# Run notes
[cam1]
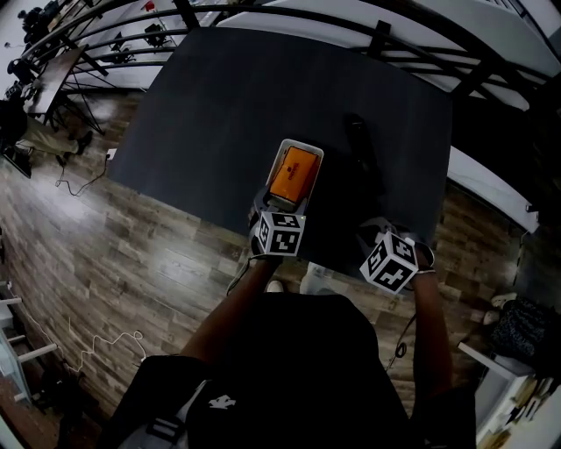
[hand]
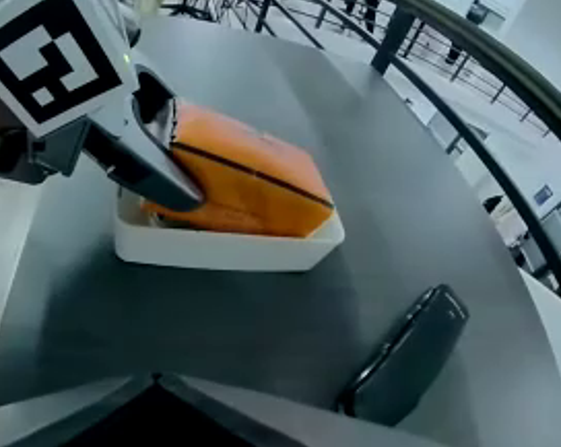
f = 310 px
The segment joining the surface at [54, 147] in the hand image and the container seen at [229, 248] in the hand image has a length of 0.17 metres.
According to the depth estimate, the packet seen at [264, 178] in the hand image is 0.25 metres from the camera.
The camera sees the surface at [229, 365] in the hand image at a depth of 0.25 metres.
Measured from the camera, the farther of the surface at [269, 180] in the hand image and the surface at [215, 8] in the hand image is the surface at [215, 8] in the hand image.
